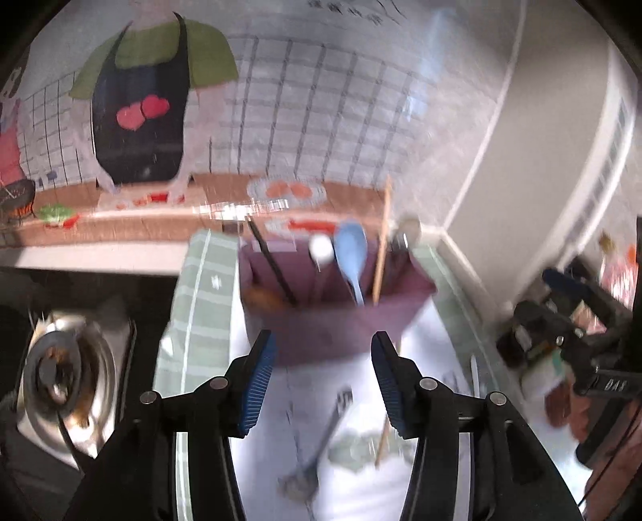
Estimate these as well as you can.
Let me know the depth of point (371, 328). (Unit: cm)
23.3 centimetres
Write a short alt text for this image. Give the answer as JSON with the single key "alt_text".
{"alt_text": "Wrist-camera view of a black robot gripper over a kitchen counter, facing a purple bin of utensils beside a gas stove, with a cartoon chef pictured on the wall behind."}
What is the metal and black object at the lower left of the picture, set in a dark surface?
It is a gas stove burner.
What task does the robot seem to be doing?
It seems to be handling kitchen utensils, either putting them into a container or taking them out.
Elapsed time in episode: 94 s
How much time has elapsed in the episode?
94 seconds
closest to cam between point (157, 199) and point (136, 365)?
point (136, 365)
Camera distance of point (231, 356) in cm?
24.3 centimetres
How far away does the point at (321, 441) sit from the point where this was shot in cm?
19.9 centimetres
